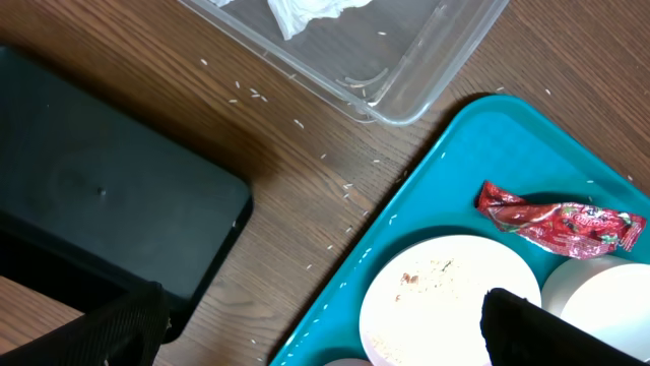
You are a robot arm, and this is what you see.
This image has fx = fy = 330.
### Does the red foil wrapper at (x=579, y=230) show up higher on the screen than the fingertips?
yes

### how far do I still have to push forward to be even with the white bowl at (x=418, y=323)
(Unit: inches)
~7.0 inches

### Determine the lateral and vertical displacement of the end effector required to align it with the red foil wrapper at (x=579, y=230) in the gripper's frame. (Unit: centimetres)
right 23.3 centimetres and down 9.9 centimetres

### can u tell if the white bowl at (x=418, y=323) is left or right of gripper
right

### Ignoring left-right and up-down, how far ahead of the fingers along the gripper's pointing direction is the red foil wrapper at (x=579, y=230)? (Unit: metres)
~0.181 metres

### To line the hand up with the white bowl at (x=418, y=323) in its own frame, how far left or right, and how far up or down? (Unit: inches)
right 3.9 inches and down 8.5 inches

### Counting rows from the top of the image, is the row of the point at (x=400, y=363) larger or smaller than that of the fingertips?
larger

